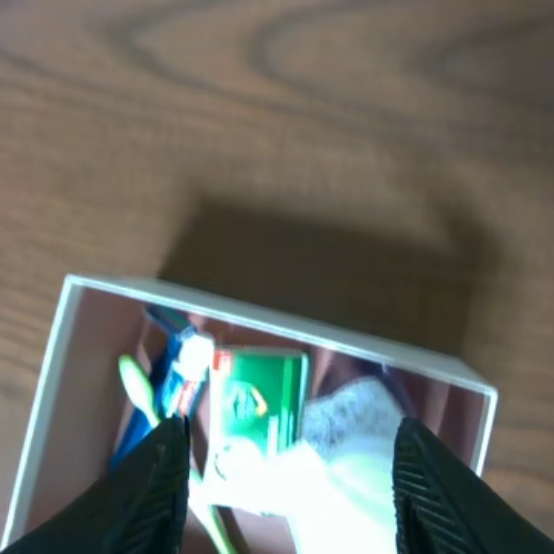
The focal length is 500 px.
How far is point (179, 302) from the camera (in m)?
0.23
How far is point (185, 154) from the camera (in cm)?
31.6
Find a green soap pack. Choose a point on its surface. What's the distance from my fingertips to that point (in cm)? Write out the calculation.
Where the fingertips would meet: pixel (289, 458), depth ≈ 9.5 cm
Green soap pack: pixel (259, 376), depth ≈ 27.3 cm
Forward = object depth - fingertip depth = 27.3 - 9.5 = 17.8 cm
Right of the fingertips ≈ -1.7 cm
Down from the fingertips ≈ 2.1 cm
Distance = √(forward² + right² + down²) = √(17.8² + (-1.7)² + 2.1²) = 18.0 cm
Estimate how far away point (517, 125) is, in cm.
28.4
